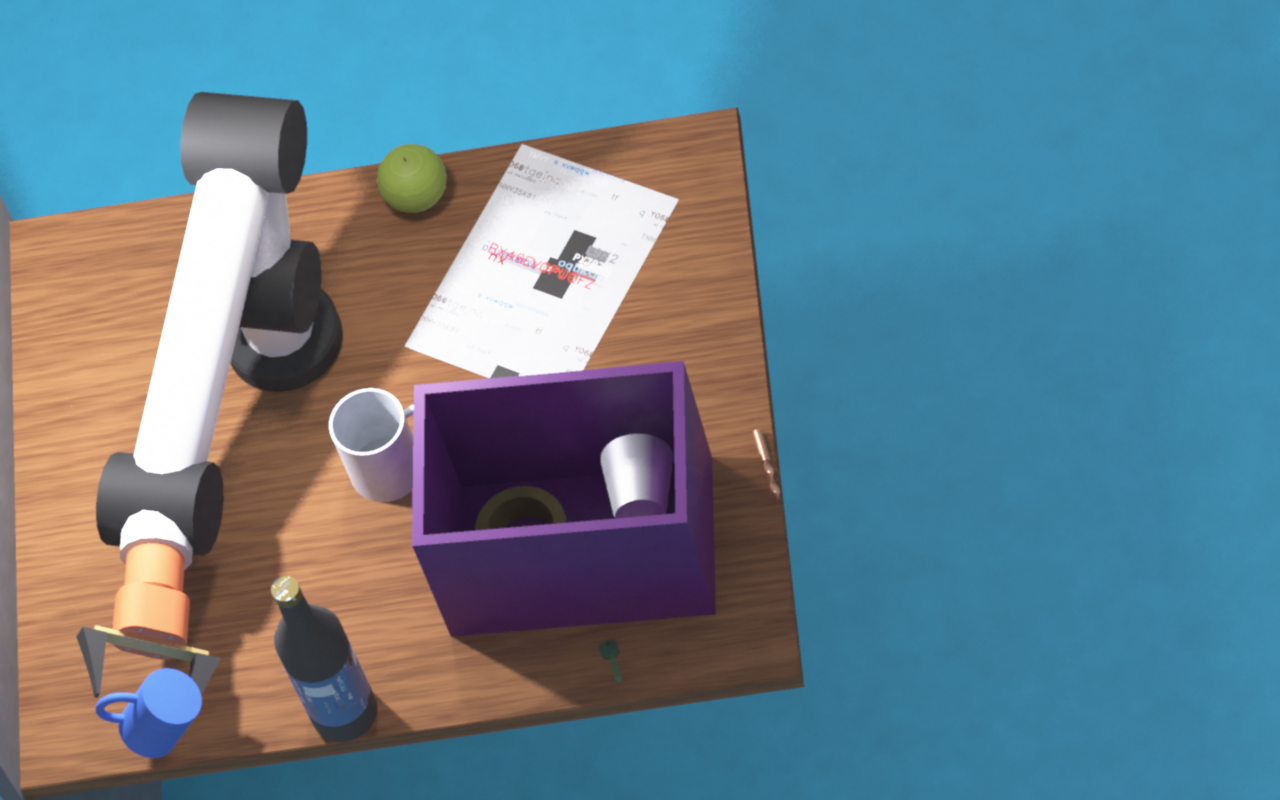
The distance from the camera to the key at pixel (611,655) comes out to 531 centimeters.
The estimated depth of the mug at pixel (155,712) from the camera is 518 centimeters.
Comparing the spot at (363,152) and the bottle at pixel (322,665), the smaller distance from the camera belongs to the bottle at pixel (322,665).
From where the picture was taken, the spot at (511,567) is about 522 centimeters away.
